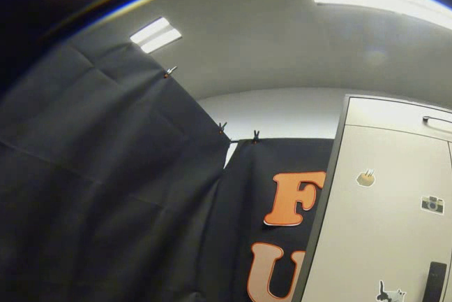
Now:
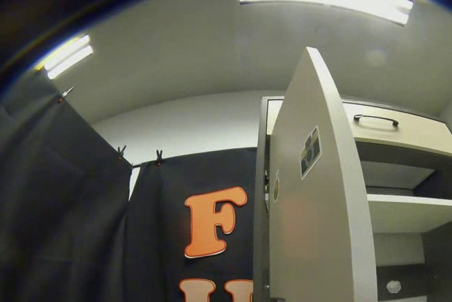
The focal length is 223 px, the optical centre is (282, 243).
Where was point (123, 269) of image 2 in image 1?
[205, 225]
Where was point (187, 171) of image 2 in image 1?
[279, 152]
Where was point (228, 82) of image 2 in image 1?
[323, 75]
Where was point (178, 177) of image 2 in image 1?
[270, 156]
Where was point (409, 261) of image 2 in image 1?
out of view
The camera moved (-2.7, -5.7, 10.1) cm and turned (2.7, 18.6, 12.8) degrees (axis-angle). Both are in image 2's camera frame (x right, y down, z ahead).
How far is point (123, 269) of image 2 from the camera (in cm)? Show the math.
Match in image 1: (205, 225)
Lens distortion: too large to triangulate
Depth by eye ≈ 75.3 cm
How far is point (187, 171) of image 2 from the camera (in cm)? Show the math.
Match in image 1: (279, 152)
Lens distortion: too large to triangulate
Depth by eye ≈ 91.5 cm
